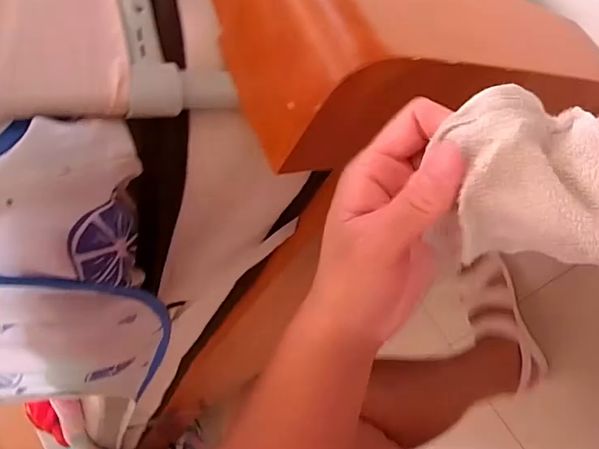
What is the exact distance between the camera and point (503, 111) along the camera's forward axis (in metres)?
0.188

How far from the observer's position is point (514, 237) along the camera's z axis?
0.201 meters

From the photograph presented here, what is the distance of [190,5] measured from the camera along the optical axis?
1.126ft

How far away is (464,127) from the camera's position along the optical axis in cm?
19.5

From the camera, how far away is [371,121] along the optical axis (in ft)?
0.838

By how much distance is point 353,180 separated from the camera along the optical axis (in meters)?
0.228

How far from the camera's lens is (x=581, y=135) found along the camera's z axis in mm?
188

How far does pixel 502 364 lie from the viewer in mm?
613

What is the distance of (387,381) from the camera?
1.600 feet

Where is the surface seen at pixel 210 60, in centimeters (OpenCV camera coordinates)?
(-6.6, -10.5, 32.6)
